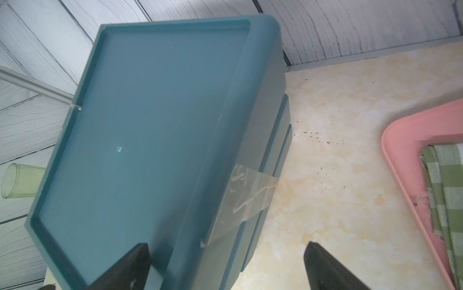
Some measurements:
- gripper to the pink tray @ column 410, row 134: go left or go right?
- Right
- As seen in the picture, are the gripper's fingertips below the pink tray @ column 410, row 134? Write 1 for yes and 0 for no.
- 1
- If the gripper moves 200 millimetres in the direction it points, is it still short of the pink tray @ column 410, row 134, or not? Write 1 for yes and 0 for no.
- 0
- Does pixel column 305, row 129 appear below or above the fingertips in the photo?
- Above
